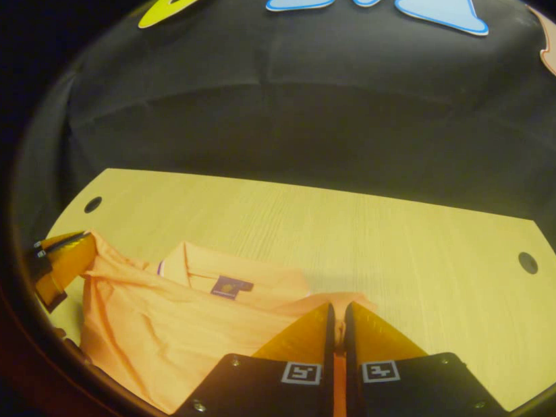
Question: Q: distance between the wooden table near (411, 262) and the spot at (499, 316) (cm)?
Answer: About 14.9 cm

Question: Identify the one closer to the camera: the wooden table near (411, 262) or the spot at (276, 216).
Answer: The wooden table near (411, 262)

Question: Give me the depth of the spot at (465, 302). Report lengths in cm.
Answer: About 14.7 cm

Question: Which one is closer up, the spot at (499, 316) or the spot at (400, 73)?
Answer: The spot at (499, 316)

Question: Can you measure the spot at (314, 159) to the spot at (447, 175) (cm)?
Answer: About 23.0 cm

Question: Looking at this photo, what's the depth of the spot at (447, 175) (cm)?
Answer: About 27.4 cm

